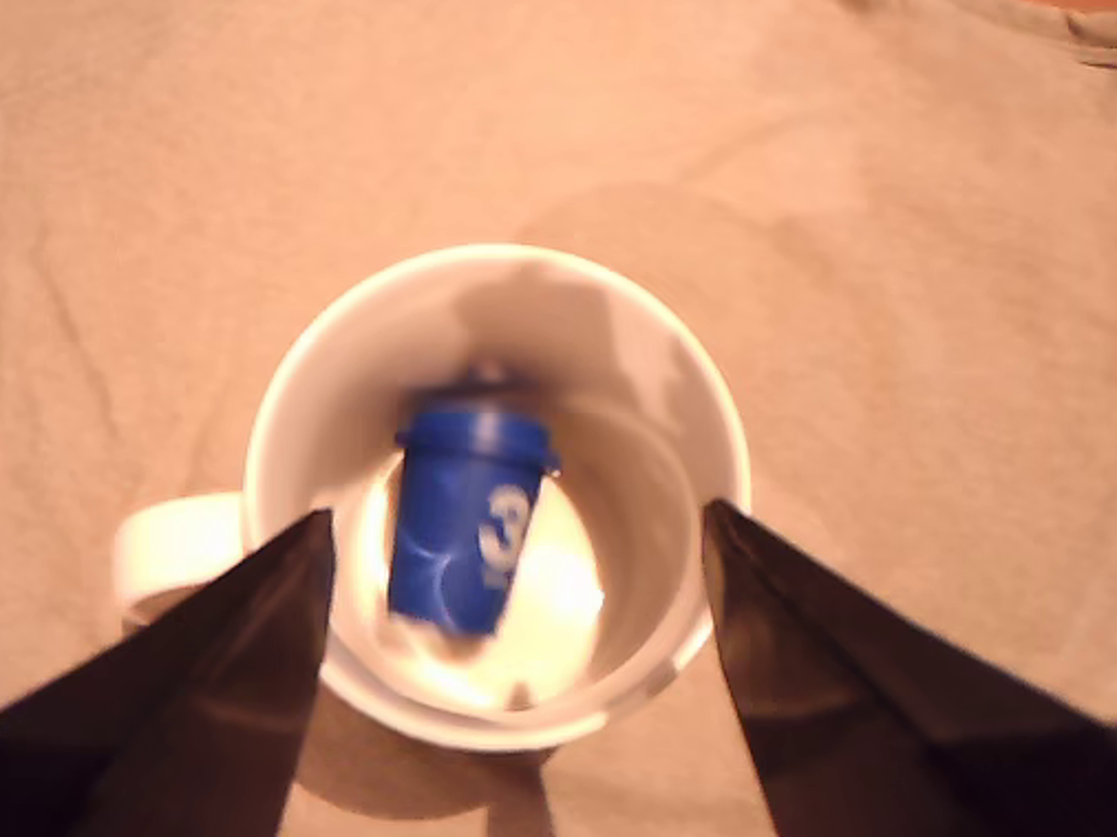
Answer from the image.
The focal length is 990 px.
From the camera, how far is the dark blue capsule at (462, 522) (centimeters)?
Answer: 18.4
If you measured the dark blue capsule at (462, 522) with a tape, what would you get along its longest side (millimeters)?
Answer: 42
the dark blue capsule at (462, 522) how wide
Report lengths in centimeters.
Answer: 2.5
